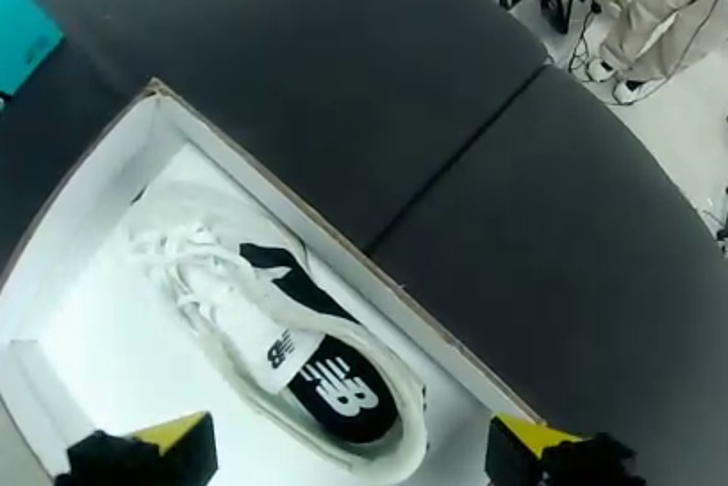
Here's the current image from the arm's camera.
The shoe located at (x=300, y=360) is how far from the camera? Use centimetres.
22.5 cm

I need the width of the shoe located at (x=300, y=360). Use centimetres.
8.3 cm

